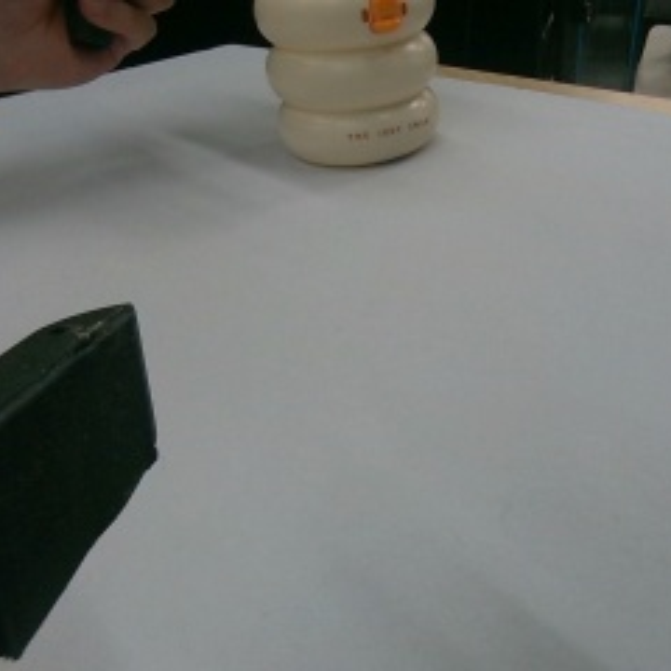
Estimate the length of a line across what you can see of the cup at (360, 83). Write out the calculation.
True size ≈ 9.0 cm
Edges: (272, 83), (429, 83)
Apparent size = 429 - 272 = 157 px
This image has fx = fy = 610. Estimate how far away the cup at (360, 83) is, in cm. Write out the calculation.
Depth = focal length · true size / apparent size = 610 · 9.0 / 157 = 35.0 cm
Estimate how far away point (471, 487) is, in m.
0.167
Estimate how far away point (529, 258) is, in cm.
26.5
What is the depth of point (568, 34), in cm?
152.2
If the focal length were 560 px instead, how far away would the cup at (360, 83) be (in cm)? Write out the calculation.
Depth = focal length · true size / apparent size = 560 · 9.0 / 157 = 32.1 cm
